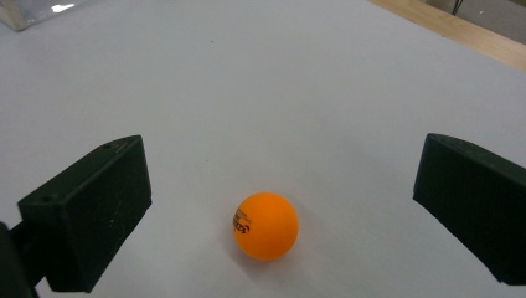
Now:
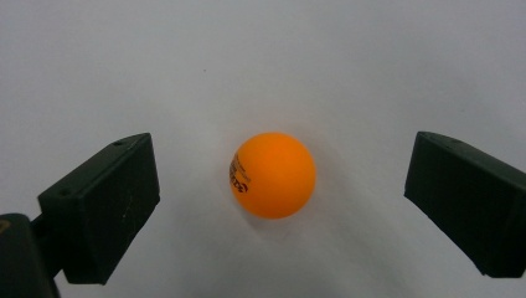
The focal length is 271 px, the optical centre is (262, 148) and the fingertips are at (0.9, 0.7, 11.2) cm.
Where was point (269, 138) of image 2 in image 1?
[264, 194]
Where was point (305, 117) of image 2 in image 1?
[287, 187]
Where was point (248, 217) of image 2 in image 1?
[247, 270]
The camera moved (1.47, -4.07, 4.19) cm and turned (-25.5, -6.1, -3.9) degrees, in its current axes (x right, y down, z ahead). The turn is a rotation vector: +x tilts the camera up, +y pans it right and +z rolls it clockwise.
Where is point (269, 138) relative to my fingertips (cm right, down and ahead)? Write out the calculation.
Same point in image 1: (264, 194)
Lens distortion: small
Without the rotation = (264, 194) rotated by (25.5, 6.1, 3.9) degrees = (295, 72)
Disparity in y = 72 - 138 = -66 px
Pixels from centre = 72 - 148 = -76 px
Depth = (focal length * move down - pixels from centre * move ahead) / disparity = (271 * (-4.07) - (-76) * 4.19) / (-66) = (-1102.97 - (-318.44)) / (-66) = -784.53 / (-66) = 11.9 cm
Right of the camera = (x - centre x) * depth / focal length = (269 - 262) * 11.9 / 271 = 0.3 cm
Down from the camera = (y - centre y) * depth / focal length = (138 - 148) * 11.9 / 271 = -0.4 cm
From the fingertips = (right, down, depth) - fingertips = (0.3, -0.4, 11.9) - (0.9, 0.7, 11.2) = (-0.6, -1.1, 0.7) cm
Between the fingers? maybe
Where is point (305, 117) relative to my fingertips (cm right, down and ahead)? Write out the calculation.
Same point in image 1: (287, 187)
Lens distortion: small
Without the rotation = (287, 187) rotated by (25.5, 6.1, 3.9) degrees = (320, 66)
Disparity in y = 66 - 117 = -51 px
Pixels from centre = 66 - 148 = -82 px
Depth = (focal length * move down - pixels from centre * move ahead) / disparity = (271 * (-4.07) - (-82) * 4.19) / (-51) = (-1102.97 - (-343.58)) / (-51) = -759.39 / (-51) = 14.9 cm
Right of the camera = (x - centre x) * depth / focal length = (305 - 262) * 14.9 / 271 = 2.4 cm
Down from the camera = (y - centre y) * depth / focal length = (117 - 148) * 14.9 / 271 = -1.7 cm
From the fingertips = (right, down, depth) - fingertips = (2.4, -1.7, 14.9) - (0.9, 0.7, 11.2) = (1.5, -2.4, 3.7) cm
Between the fingers? no
